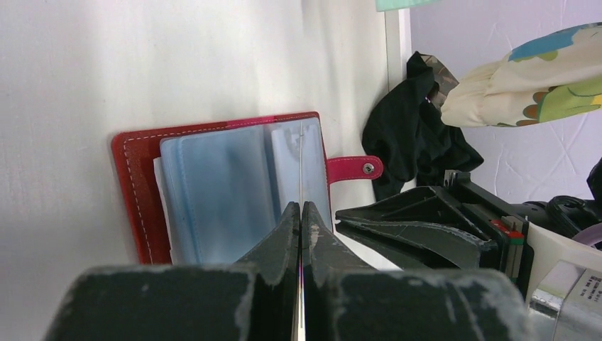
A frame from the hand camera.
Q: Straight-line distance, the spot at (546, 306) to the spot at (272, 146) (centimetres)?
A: around 14.4 cm
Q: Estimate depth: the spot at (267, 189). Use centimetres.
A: around 17.4 cm
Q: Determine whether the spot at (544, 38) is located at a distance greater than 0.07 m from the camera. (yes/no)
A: yes
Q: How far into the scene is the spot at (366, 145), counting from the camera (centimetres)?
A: around 33.1 cm
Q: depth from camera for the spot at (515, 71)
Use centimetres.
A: around 16.5 cm
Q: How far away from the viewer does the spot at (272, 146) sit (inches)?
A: around 7.1 in
